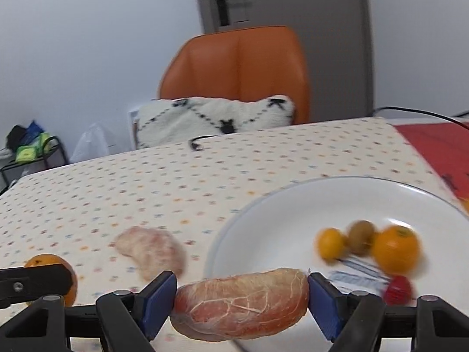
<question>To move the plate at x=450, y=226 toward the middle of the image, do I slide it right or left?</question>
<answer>left</answer>
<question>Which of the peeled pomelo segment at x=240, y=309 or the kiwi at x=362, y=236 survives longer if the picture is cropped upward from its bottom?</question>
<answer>the kiwi</answer>
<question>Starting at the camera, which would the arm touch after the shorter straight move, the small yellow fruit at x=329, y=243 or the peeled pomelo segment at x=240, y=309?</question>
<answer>the peeled pomelo segment</answer>
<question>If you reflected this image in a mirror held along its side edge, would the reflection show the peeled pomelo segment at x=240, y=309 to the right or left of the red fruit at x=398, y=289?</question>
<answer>right</answer>
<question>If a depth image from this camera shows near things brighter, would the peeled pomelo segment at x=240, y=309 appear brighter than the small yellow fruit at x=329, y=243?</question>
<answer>yes</answer>
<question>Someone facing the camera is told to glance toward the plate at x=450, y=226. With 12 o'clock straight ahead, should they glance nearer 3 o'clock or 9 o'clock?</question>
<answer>9 o'clock</answer>
